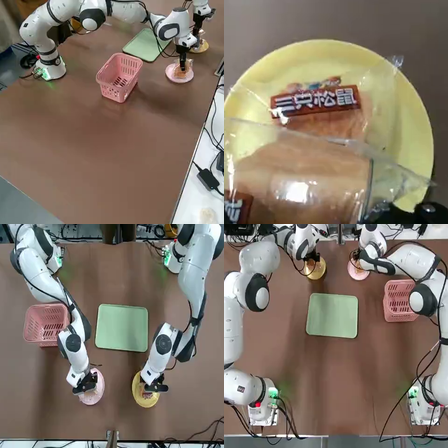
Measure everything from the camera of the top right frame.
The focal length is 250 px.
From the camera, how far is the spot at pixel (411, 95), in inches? 8.6
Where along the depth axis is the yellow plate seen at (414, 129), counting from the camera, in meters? 0.221
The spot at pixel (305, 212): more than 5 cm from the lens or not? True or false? True.
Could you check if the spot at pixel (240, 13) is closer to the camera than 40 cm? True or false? True.
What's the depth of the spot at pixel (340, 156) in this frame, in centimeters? 12.6
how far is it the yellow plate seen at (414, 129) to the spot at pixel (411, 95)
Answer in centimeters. 3.0
